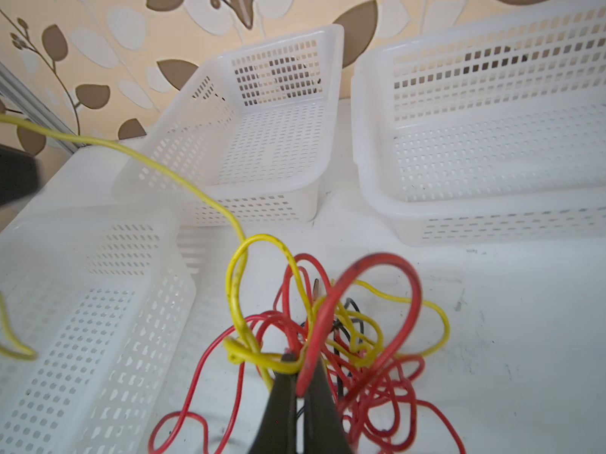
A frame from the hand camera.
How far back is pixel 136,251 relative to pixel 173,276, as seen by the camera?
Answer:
4.5 cm
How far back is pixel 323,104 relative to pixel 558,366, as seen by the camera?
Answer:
27.2 cm
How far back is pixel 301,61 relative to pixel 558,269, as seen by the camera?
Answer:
22.1 cm
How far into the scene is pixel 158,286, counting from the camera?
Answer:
22.5 cm
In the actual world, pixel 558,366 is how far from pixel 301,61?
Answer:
49.4 cm
